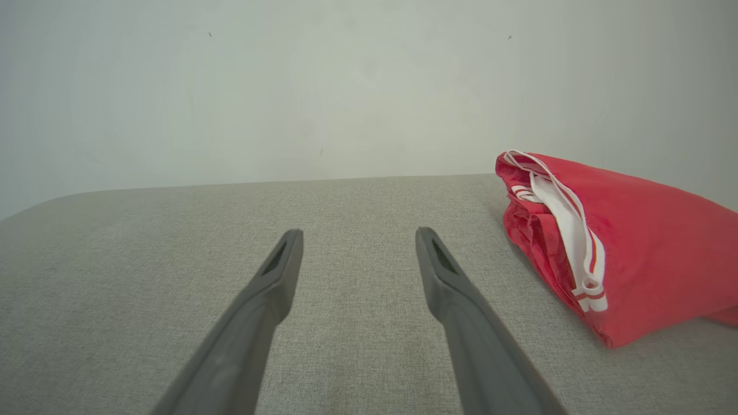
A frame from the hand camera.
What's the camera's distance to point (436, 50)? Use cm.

52.9cm

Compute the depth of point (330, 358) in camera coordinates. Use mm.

197mm

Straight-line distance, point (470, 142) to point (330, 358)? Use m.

0.558m

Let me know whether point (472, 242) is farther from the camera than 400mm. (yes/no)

no

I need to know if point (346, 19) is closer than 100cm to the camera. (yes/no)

yes

